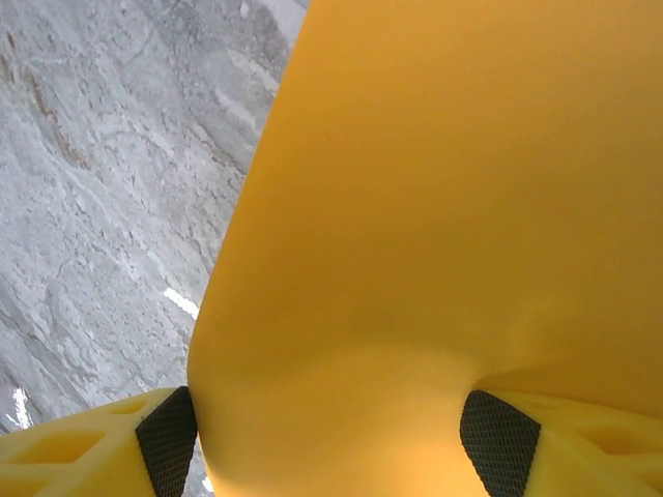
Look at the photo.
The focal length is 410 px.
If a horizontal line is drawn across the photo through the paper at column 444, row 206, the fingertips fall below it.
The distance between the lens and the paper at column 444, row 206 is 3 inches.
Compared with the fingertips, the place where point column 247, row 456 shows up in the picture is lower.
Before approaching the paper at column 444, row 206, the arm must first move 1 inch to the right and 2 inches up.
